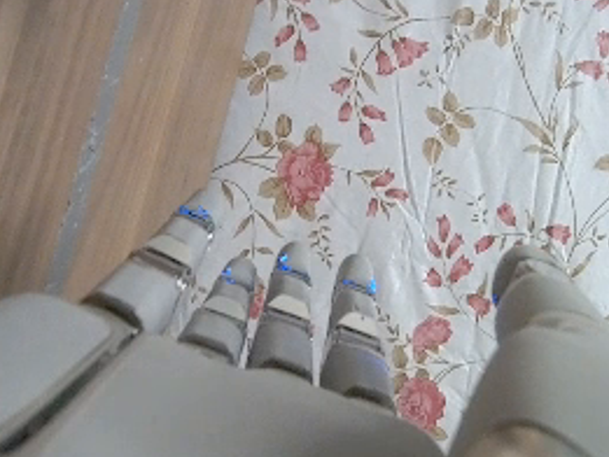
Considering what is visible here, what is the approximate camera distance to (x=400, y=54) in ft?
1.760

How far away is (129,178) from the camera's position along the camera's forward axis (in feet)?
0.980

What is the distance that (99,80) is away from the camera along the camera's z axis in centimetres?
23.0

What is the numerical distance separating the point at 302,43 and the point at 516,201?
0.264 m

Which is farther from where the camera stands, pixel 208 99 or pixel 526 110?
pixel 526 110

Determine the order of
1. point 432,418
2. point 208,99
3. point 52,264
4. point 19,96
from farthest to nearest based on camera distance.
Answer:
point 432,418 → point 208,99 → point 52,264 → point 19,96

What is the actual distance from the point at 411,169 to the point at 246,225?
0.574 ft

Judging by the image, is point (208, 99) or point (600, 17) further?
point (600, 17)

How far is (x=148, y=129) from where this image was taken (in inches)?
12.30

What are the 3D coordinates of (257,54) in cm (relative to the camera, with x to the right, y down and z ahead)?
(-4.8, -16.2, 52.9)

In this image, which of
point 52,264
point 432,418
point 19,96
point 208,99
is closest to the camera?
point 19,96

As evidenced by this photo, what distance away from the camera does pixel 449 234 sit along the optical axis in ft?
1.717

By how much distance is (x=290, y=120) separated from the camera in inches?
20.65

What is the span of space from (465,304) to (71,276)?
38.7 centimetres

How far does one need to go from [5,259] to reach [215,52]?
0.276 m

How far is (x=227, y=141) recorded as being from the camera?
20.42 inches

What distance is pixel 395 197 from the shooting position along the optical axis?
524 millimetres

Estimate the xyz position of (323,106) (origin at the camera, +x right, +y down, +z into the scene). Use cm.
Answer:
(1.8, -11.4, 52.8)

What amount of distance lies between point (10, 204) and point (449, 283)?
1.388ft

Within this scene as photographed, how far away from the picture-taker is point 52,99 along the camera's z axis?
0.639 feet

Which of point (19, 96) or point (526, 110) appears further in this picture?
point (526, 110)

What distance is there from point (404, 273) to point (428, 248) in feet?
0.111

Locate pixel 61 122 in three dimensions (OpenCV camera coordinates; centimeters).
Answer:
(-9.7, -3.9, 20.6)
